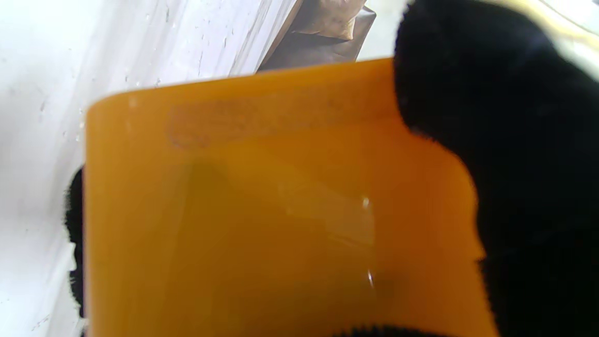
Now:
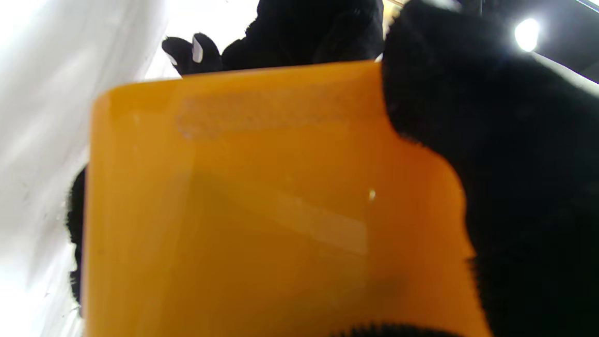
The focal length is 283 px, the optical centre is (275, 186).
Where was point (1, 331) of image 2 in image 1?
[28, 248]
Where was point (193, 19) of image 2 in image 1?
out of view
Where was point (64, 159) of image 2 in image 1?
[80, 73]
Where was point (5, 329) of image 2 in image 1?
[32, 247]
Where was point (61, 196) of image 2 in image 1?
[79, 115]
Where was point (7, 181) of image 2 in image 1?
[21, 80]
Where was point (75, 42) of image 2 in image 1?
out of view
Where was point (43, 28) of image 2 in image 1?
out of view
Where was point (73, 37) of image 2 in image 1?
out of view
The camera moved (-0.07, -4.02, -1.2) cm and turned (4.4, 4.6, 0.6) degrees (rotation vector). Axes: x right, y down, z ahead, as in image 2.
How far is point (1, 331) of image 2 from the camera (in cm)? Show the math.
Same point in image 1: (28, 248)
Lens distortion: too large to triangulate
Depth ~ 19.3 cm
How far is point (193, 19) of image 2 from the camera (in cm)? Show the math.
Same point in image 1: out of view, so can't triangulate
Depth ~ 27.4 cm
